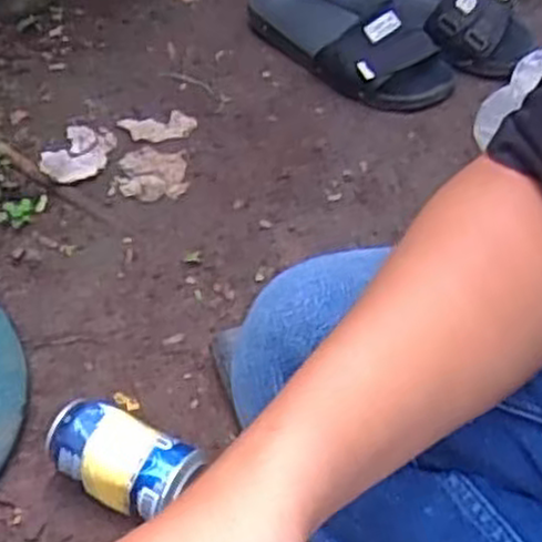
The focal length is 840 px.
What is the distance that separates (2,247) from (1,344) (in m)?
0.130

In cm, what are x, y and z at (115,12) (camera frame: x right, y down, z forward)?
(-19.7, -32.8, 107.6)

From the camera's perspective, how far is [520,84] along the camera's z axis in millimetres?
906

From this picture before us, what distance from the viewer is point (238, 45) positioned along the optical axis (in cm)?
102.9

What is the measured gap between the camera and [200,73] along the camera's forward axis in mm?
1004

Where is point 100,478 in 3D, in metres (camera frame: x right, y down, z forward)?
(-0.125, 0.152, 0.619)

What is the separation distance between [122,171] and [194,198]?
8.7 cm

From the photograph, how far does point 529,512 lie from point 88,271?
1.643 ft

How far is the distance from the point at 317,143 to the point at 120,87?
0.813 feet

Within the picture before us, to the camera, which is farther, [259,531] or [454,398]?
[454,398]

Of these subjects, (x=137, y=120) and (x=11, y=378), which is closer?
(x=11, y=378)

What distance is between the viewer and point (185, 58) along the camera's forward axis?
102.6cm

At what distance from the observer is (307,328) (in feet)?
1.404

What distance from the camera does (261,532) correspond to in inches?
11.28

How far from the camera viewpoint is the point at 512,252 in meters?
0.381

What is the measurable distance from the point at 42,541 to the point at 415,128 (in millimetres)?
566

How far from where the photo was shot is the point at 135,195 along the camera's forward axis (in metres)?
0.876

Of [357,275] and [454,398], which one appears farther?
[357,275]

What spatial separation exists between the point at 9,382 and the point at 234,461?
1.508 feet

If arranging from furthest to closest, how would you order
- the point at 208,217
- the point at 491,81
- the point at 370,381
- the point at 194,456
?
the point at 491,81
the point at 208,217
the point at 194,456
the point at 370,381

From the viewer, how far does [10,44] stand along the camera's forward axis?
1019 millimetres

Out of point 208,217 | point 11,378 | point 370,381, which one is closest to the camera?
point 370,381

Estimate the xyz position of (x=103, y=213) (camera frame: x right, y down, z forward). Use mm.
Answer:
(-170, -59, 860)
